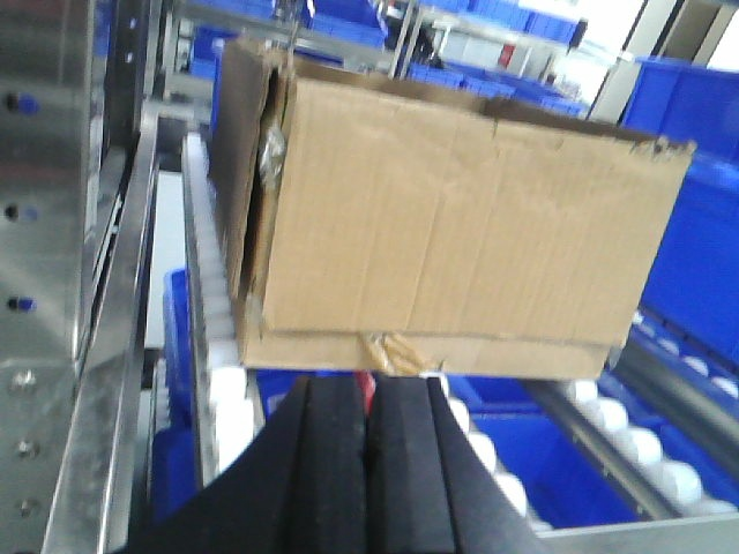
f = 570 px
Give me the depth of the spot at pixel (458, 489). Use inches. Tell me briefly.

It's 3.0 inches away.

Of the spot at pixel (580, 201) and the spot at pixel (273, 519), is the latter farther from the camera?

No.

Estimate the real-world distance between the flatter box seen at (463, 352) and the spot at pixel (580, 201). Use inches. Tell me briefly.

approx 5.3 inches

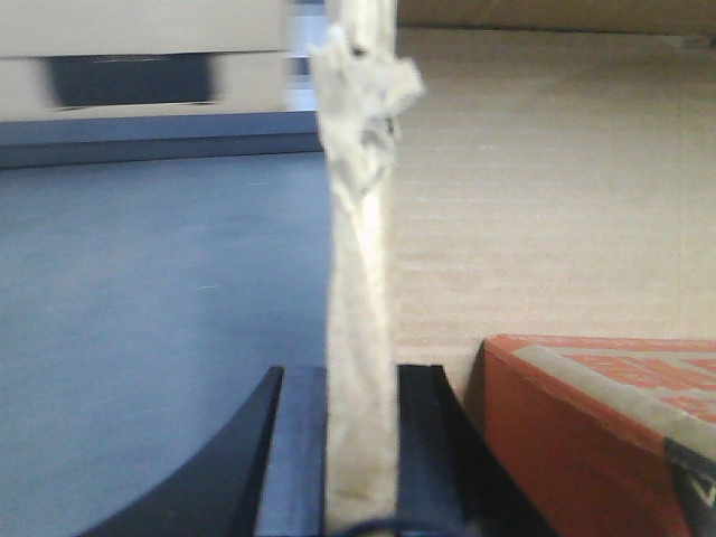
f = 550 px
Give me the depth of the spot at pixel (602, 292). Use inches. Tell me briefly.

It's 10.4 inches away.

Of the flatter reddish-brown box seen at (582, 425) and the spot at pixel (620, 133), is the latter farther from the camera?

Yes.

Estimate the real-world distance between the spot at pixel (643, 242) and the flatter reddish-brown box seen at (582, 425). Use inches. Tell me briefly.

approx 5.4 inches

